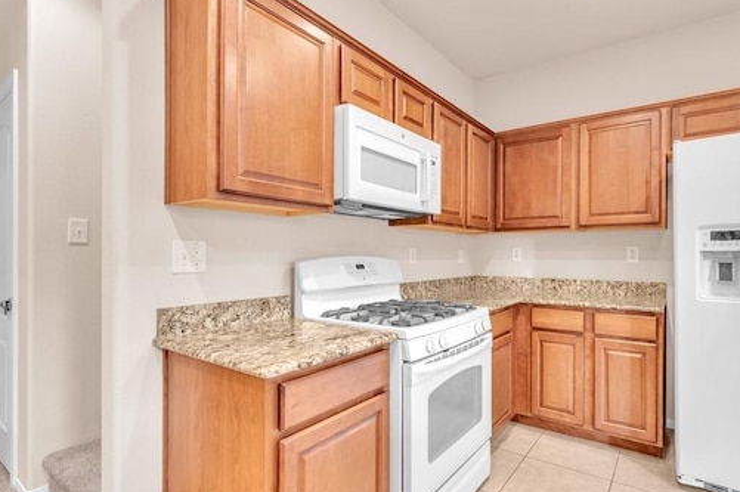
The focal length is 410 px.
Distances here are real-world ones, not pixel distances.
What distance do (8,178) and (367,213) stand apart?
2.06m

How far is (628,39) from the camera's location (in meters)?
2.84

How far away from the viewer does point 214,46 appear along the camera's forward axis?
1.41 metres

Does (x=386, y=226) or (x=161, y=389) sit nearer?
(x=161, y=389)

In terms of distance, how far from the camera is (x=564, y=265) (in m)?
3.08

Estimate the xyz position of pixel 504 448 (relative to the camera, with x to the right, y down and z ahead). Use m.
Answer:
(0.86, 1.29, 2.50)

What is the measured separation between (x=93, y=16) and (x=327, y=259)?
1.80 m

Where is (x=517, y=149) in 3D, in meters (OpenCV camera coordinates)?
(1.13, -0.73, 3.03)

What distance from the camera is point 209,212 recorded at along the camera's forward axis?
1705 mm

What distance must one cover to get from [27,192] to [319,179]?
156cm

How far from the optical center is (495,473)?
222 centimetres

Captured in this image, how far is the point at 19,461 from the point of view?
7.36ft

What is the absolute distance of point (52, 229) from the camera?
224 centimetres

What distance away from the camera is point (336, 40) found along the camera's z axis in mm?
1803

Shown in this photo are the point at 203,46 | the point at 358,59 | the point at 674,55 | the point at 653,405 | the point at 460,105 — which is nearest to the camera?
the point at 203,46

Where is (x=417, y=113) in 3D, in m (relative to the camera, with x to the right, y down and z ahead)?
(0.27, -0.75, 2.31)

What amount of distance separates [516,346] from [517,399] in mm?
377

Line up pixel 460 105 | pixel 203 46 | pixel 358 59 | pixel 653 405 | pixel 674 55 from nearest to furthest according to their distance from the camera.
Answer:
pixel 203 46 < pixel 358 59 < pixel 653 405 < pixel 674 55 < pixel 460 105

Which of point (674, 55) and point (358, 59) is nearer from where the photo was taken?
point (358, 59)

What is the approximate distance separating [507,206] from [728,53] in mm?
1699

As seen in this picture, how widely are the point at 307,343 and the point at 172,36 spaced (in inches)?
47.3

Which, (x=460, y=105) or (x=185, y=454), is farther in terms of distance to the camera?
(x=460, y=105)

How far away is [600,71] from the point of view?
2979mm
